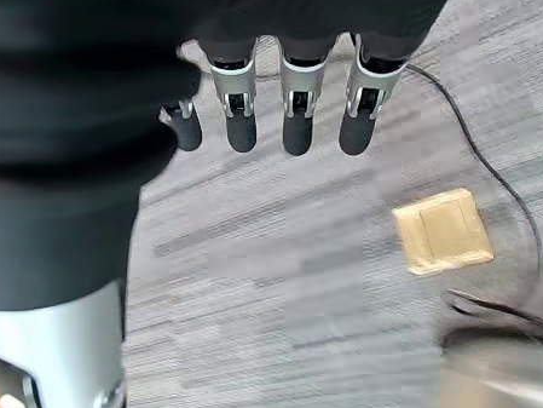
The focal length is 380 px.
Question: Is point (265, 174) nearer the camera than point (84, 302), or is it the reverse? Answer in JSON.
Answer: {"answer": "point (84, 302)"}

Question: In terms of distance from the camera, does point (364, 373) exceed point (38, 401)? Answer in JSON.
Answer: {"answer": true}

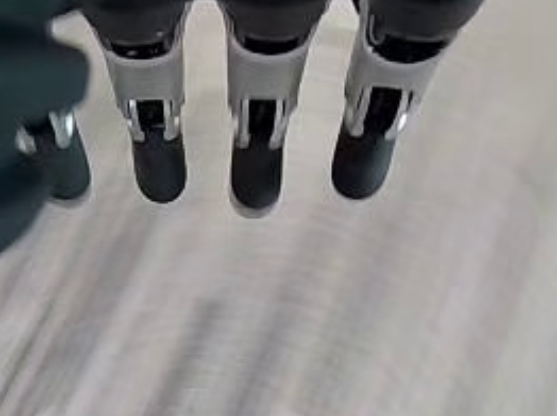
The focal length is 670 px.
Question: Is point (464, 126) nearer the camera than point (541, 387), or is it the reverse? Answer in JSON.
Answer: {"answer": "point (541, 387)"}

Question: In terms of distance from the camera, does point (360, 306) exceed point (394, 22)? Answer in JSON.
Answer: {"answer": true}

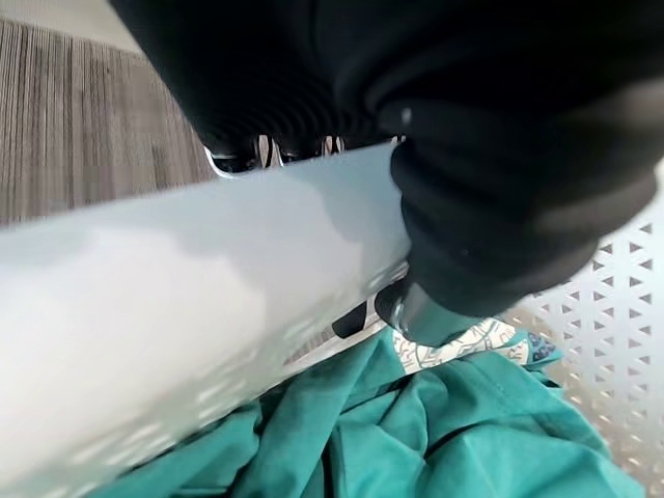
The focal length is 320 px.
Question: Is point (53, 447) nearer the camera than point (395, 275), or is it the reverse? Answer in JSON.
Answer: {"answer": "point (53, 447)"}

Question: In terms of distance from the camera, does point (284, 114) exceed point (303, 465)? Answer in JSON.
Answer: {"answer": false}

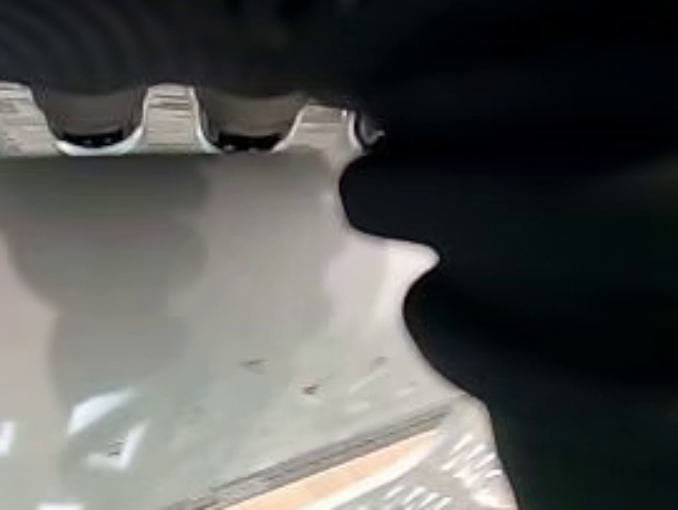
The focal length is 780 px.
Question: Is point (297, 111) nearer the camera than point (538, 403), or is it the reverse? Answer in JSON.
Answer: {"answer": "point (538, 403)"}

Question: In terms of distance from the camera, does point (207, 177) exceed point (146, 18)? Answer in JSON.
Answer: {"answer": true}

